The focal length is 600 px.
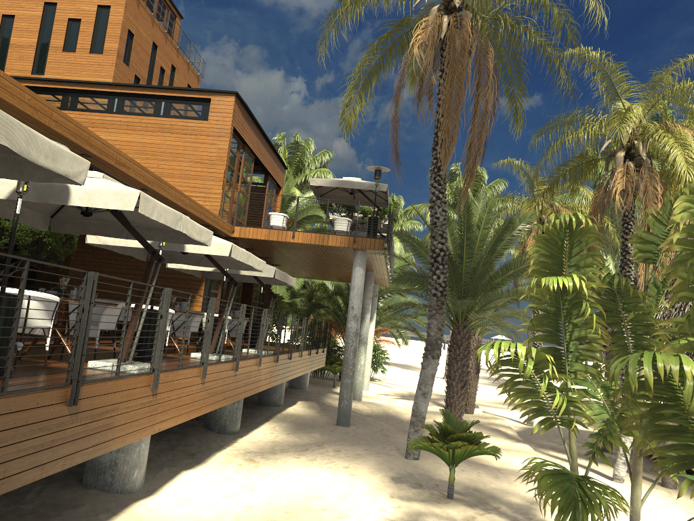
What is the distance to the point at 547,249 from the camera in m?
6.46

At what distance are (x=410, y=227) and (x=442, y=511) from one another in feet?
152

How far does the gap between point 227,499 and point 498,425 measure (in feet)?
43.8

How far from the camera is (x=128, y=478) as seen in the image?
8.11 metres

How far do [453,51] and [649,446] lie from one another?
1004cm

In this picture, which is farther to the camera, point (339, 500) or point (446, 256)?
point (446, 256)

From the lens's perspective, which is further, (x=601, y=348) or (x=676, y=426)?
(x=601, y=348)

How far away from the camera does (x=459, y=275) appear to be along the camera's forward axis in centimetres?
1395

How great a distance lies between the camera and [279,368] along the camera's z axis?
14.3m

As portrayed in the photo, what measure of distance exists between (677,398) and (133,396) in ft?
16.7

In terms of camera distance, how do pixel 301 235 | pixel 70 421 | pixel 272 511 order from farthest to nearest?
pixel 301 235 > pixel 272 511 > pixel 70 421

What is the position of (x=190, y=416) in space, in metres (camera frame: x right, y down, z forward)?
(-2.15, 2.30, 8.27)

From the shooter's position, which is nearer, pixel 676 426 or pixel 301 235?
pixel 676 426

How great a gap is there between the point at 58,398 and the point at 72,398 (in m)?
0.14

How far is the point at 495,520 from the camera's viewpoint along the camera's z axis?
8600 mm

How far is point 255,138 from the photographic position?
65.0 feet

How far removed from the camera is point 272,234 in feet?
54.8

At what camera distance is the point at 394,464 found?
11.7m

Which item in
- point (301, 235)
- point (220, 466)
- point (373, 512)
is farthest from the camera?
point (301, 235)

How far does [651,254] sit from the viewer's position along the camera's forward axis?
7477 mm

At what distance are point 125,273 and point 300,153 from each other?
91.3 ft

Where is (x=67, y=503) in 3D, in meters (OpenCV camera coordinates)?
(-3.45, 3.13, 7.42)

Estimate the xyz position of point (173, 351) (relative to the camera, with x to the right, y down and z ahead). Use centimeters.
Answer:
(-330, 194, 1141)
